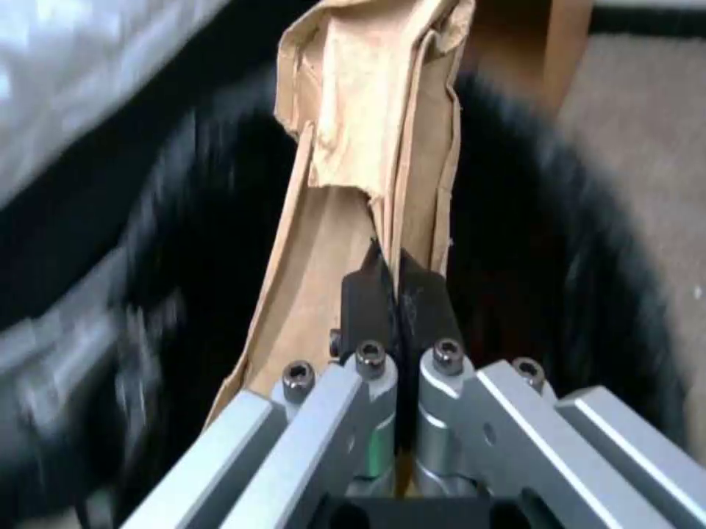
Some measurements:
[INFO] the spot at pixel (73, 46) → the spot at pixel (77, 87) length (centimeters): 3.4
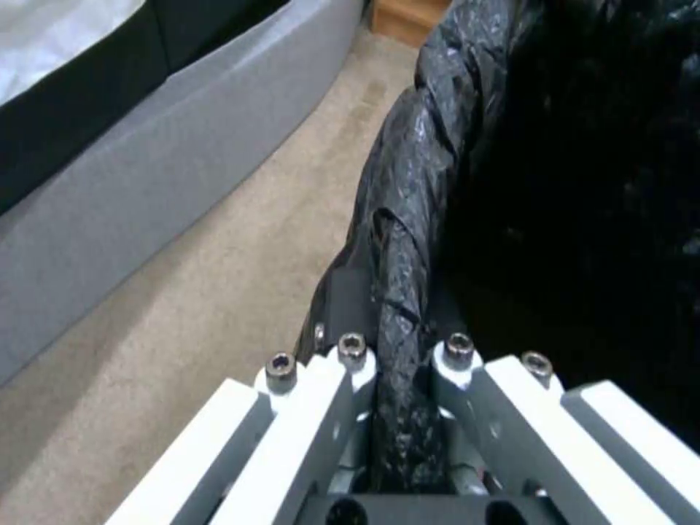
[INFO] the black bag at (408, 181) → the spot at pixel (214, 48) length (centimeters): 54.8
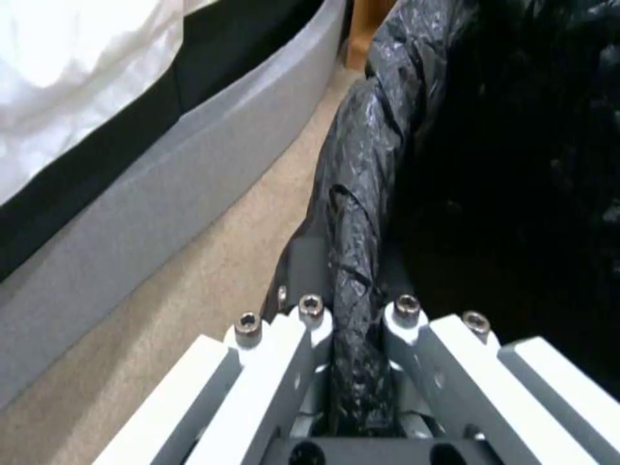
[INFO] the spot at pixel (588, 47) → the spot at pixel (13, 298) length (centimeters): 56.8
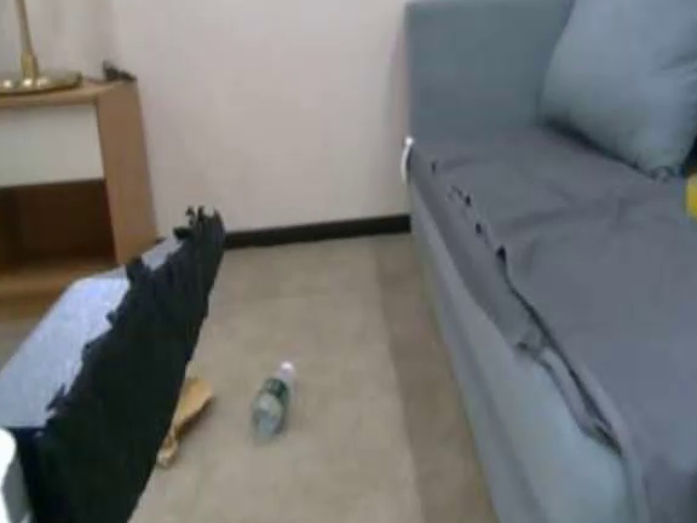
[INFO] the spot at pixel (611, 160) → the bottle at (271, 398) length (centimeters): 81.0
